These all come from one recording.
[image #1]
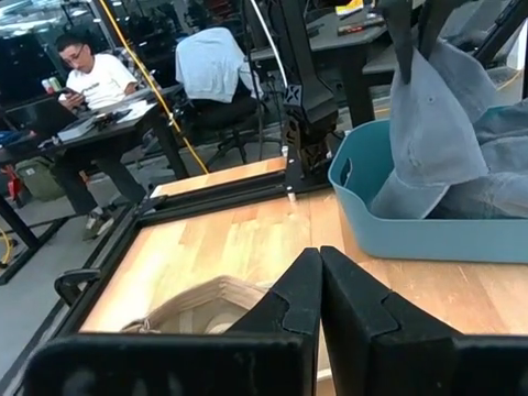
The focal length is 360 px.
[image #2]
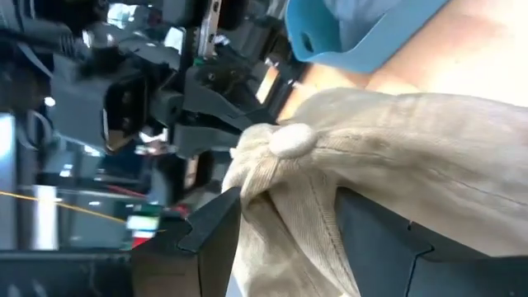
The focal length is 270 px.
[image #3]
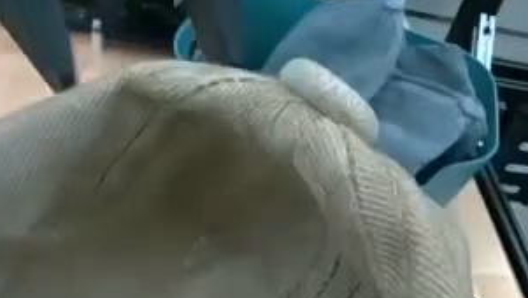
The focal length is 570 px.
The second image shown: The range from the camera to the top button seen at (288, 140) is 10.1 centimetres.
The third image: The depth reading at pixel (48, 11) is 17.2 centimetres.
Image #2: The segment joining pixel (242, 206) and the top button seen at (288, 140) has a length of 3.2 centimetres.
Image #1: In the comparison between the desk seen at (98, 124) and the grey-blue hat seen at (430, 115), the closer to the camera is the grey-blue hat.
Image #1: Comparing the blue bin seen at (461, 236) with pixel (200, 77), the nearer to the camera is the blue bin seen at (461, 236).
